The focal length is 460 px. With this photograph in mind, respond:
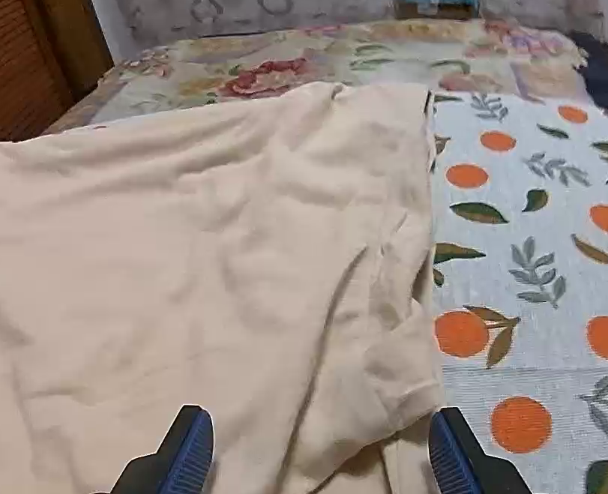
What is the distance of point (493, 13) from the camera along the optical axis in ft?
5.397

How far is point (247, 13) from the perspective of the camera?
189.9cm

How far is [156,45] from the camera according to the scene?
6.801ft

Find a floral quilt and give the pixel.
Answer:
(324,67)

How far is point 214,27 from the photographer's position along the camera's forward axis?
197.2 cm

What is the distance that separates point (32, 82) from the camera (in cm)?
108.6

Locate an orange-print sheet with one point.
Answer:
(587, 276)

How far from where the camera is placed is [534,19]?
159.9 centimetres
